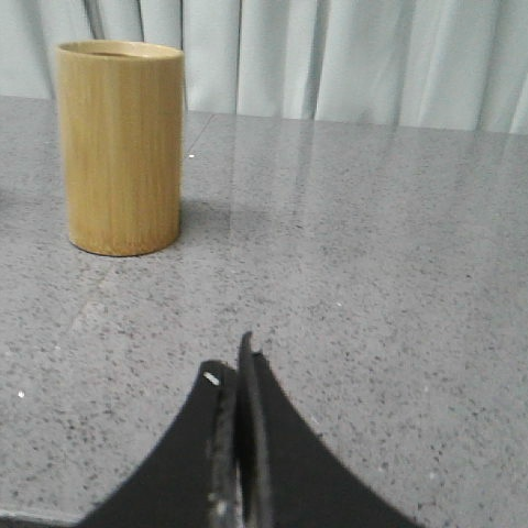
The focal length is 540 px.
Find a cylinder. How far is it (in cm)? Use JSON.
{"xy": [121, 88], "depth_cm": 31.9}
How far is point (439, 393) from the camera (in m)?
0.261
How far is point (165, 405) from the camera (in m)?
0.246
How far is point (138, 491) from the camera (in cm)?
6.9
